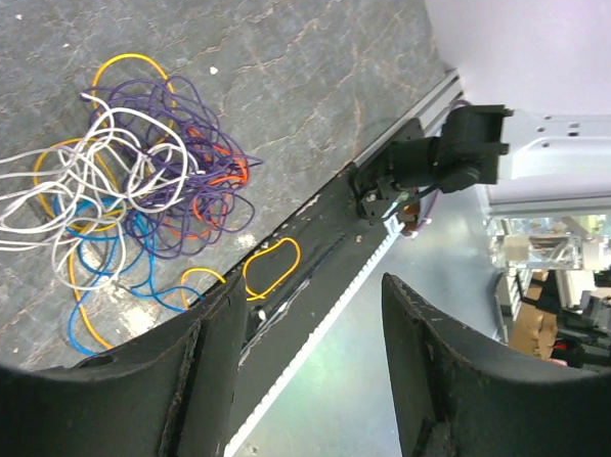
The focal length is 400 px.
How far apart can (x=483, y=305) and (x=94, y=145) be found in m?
0.742

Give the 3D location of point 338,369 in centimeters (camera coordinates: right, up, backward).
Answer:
(3.7, -15.8, -44.7)

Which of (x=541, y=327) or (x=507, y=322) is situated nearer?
(x=507, y=322)

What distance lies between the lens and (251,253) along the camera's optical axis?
1.204ft

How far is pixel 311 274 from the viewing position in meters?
0.418

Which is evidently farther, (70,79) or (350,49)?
(350,49)

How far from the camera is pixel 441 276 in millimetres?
645

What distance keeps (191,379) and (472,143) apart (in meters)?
0.410

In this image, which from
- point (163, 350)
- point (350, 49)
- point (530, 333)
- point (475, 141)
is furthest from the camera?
point (530, 333)

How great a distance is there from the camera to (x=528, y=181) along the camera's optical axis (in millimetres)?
750

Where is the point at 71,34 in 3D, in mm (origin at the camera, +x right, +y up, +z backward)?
(-152, 126, -264)

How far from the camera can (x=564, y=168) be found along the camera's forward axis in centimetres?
40.3

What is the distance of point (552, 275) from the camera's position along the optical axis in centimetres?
151.4

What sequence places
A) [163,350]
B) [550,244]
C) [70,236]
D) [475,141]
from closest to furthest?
1. [163,350]
2. [70,236]
3. [475,141]
4. [550,244]

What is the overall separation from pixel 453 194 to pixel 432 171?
23.9 cm

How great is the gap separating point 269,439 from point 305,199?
0.769 feet

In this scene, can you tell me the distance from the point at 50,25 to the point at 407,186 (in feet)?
1.323

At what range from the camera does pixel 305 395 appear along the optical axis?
1.337ft

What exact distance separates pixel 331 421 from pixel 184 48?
393mm

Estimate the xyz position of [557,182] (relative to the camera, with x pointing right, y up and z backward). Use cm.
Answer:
(46.5, 8.5, -72.1)

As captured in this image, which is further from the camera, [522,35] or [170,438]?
[522,35]

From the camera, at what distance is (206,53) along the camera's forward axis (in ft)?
1.110

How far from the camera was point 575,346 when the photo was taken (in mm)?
3332
